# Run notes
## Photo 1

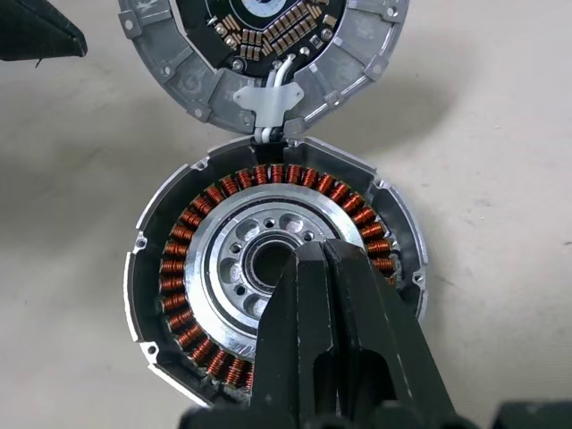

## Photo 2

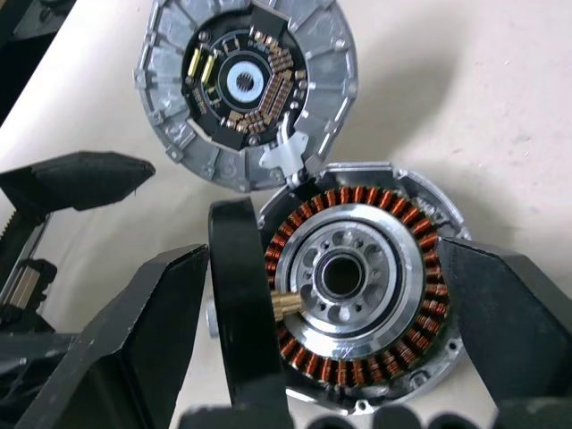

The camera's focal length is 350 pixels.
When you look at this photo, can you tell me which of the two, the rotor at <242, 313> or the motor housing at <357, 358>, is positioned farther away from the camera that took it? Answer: motor housing
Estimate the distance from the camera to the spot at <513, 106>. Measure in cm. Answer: 15.9
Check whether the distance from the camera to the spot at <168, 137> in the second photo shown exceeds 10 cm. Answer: Yes.
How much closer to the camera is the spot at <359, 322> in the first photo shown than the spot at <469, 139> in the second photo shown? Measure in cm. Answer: 9.9
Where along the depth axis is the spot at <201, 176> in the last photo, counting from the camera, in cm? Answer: 17.2
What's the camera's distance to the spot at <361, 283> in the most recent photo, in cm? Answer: 14.2
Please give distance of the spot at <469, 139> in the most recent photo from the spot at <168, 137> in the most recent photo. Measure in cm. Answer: 14.3
